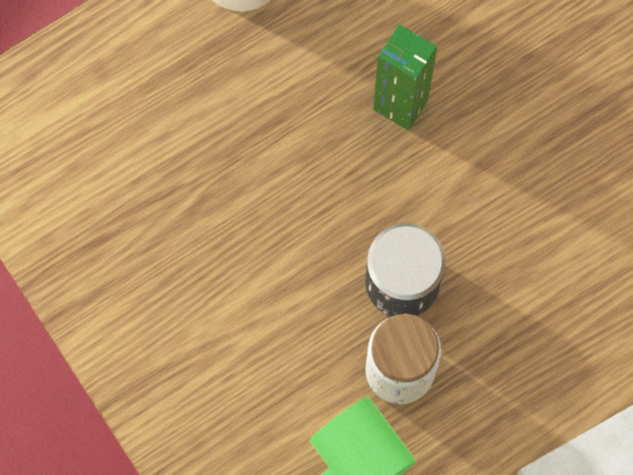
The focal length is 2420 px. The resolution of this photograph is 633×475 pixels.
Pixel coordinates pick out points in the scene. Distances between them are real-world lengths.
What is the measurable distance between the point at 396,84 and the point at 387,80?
0.034ft

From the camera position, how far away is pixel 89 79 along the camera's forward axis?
7.990 feet

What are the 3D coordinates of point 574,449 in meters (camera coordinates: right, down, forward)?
(0.248, 0.203, 2.326)

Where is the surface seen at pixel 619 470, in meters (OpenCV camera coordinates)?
(0.291, 0.223, 2.322)

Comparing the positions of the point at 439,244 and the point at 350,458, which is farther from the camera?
the point at 439,244

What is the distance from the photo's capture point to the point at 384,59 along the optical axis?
2.239 meters

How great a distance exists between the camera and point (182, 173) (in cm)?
241.5

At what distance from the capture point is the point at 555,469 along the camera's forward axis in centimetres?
232.2

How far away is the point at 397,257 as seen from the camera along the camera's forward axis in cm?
228.6

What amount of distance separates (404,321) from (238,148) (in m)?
0.294

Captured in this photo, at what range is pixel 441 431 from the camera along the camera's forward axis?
2.363 meters

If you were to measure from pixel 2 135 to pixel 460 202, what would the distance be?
0.462 m

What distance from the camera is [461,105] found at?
7.972ft

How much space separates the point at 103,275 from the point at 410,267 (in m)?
0.319

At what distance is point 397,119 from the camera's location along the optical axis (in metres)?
2.409
